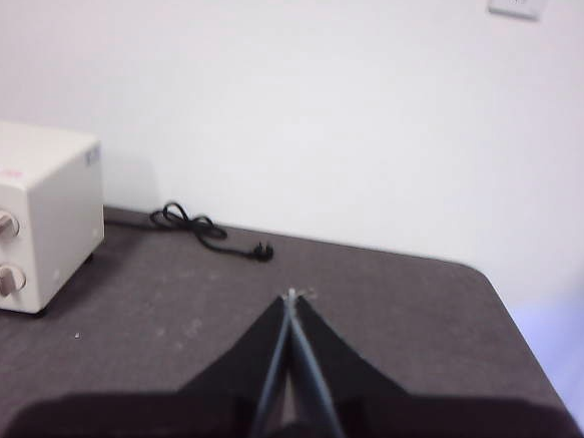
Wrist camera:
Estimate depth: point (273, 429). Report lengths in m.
Roughly 0.106 meters.
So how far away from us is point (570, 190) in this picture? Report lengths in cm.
That's 84.5 centimeters.
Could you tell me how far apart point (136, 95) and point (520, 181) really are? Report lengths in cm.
Roughly 71.8 centimeters in a straight line.
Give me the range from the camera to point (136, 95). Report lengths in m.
0.811 meters or so.
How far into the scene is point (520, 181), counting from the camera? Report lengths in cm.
84.3 centimeters.
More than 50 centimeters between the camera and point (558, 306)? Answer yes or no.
Yes
